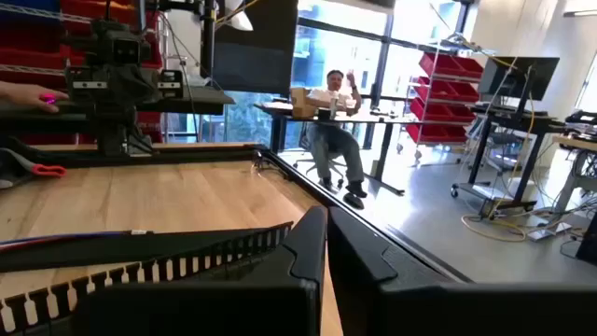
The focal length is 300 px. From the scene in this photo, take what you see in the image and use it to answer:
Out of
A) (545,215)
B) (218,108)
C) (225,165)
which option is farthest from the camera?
(545,215)

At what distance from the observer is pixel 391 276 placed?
5.9 cm

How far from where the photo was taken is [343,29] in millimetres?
3816

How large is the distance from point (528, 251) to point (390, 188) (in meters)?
1.29

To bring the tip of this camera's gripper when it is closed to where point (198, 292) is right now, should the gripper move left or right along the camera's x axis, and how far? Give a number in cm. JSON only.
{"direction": "left", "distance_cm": 2.2}

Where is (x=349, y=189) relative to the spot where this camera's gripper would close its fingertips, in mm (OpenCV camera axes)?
(479, 186, 2824)

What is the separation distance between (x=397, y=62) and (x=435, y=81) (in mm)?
599

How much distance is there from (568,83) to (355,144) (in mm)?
3263

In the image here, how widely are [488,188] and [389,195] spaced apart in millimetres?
1135

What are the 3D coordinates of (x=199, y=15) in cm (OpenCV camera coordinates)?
(-42.5, -65.0, 128.3)

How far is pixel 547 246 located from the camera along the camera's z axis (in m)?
2.44

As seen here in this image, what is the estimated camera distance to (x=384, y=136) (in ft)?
10.94

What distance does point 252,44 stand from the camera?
326.6cm

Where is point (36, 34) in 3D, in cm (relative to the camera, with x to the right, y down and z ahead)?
(-155.4, -79.3, 177.9)

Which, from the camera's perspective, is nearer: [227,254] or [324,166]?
[227,254]

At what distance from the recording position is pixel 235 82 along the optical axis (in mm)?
3327

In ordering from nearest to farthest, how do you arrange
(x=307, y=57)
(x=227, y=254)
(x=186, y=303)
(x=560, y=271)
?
(x=186, y=303) < (x=227, y=254) < (x=560, y=271) < (x=307, y=57)

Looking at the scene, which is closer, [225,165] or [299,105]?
[225,165]

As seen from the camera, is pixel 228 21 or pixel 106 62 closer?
pixel 106 62

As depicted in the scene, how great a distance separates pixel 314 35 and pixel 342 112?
146.9 cm

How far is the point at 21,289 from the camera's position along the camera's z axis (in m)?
0.31

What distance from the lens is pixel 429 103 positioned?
14.132ft

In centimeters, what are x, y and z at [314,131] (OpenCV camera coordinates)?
(14.7, -33.4, 276.0)

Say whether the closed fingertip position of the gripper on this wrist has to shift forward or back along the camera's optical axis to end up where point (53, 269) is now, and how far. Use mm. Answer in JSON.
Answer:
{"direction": "forward", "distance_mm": 230}

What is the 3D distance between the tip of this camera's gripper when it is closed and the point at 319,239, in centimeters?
3.4

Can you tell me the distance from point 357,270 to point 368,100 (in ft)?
14.69

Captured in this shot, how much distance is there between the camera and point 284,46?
342.0 cm
